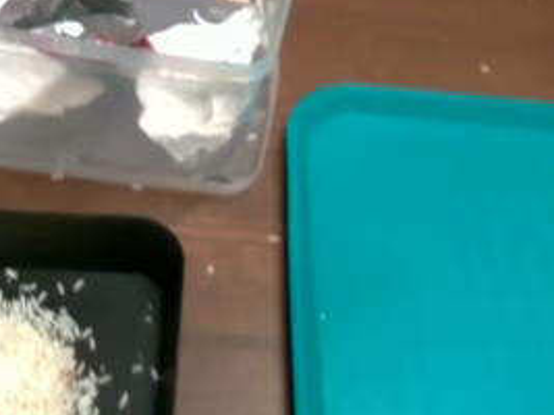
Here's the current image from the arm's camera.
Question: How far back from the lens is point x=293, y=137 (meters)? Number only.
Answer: 0.420

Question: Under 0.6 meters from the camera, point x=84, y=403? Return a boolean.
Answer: true

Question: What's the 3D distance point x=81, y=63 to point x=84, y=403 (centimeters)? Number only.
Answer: 16.0

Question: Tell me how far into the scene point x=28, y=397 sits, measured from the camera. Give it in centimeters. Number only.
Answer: 31.9

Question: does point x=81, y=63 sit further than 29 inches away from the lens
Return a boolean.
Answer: false

